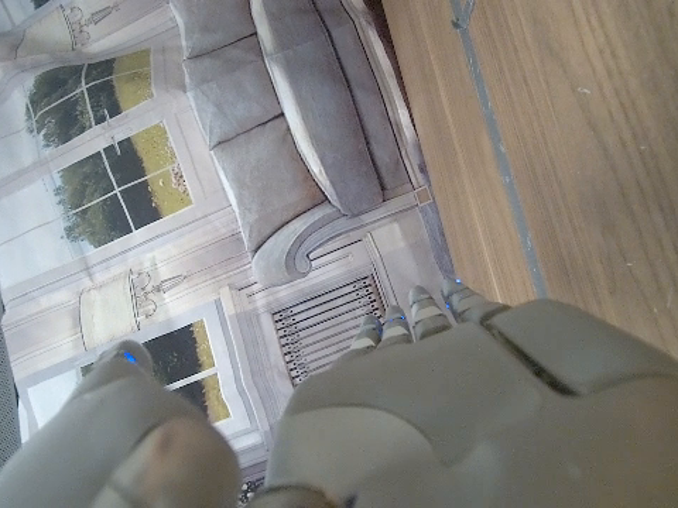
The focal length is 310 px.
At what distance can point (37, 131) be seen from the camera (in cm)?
63.6

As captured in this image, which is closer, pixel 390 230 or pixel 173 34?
pixel 390 230

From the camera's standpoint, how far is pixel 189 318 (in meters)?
0.579

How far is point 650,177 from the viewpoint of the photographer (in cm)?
13.6

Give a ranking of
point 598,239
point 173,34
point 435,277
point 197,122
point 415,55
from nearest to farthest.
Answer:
point 598,239 → point 415,55 → point 435,277 → point 197,122 → point 173,34

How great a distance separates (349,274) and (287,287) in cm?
11.4

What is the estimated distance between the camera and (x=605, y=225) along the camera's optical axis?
6.63 inches

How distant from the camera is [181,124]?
0.594 m

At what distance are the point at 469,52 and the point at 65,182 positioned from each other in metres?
0.734

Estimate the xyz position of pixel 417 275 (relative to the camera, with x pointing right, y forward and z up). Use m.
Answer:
(0.135, 0.543, -0.036)

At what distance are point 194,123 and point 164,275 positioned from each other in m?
0.272

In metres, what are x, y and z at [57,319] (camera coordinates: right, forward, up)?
(-0.558, 0.613, -0.120)

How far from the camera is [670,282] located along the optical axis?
0.138 meters

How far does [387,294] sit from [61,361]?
0.631m

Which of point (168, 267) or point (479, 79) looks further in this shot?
point (168, 267)

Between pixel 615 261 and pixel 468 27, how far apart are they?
8.24 inches

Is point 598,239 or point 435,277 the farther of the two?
point 435,277

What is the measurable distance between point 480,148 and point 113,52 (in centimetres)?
76.8

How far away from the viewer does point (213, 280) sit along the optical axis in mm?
585

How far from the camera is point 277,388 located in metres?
0.540

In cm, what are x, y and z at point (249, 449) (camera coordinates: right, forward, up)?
(-15.7, 53.9, -31.5)

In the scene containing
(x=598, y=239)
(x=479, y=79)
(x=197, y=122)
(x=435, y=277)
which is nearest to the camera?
(x=598, y=239)

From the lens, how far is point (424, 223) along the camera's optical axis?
1.813 ft
